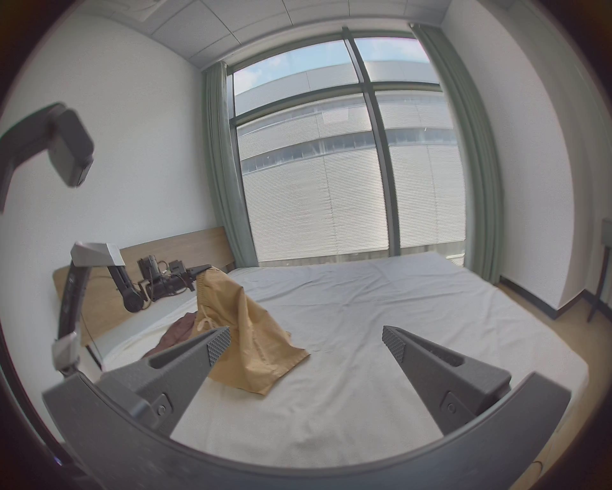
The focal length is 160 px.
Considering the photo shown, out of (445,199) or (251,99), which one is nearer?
(445,199)

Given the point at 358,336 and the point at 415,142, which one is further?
the point at 415,142

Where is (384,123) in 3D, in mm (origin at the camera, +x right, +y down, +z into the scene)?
(710, -1082, 1185)

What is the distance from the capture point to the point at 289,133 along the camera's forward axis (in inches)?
57.71

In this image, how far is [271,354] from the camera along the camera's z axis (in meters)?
0.486

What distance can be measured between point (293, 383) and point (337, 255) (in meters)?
1.275

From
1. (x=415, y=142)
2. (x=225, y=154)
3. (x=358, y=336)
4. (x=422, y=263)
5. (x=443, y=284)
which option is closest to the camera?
(x=358, y=336)

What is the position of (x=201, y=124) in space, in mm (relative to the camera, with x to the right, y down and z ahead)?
(-1155, -1340, 1399)

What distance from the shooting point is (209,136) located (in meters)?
1.403

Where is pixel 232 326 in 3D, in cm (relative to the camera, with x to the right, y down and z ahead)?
(-22.8, 25.1, 45.8)

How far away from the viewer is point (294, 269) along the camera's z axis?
1.456 m

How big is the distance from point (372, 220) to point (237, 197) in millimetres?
1315

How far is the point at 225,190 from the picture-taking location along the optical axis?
150.9 centimetres

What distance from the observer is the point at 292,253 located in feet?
5.512

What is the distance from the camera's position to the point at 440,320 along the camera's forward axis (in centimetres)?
49.6

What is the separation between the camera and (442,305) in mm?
578

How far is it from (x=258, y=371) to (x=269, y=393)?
76 millimetres

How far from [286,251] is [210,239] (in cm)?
74.9

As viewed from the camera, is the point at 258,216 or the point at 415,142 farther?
the point at 258,216

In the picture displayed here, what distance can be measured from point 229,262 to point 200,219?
0.512m

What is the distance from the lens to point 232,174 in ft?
4.832

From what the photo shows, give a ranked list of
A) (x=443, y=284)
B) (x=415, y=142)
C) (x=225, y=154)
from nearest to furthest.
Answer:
(x=443, y=284)
(x=415, y=142)
(x=225, y=154)

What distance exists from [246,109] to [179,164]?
99.1 cm
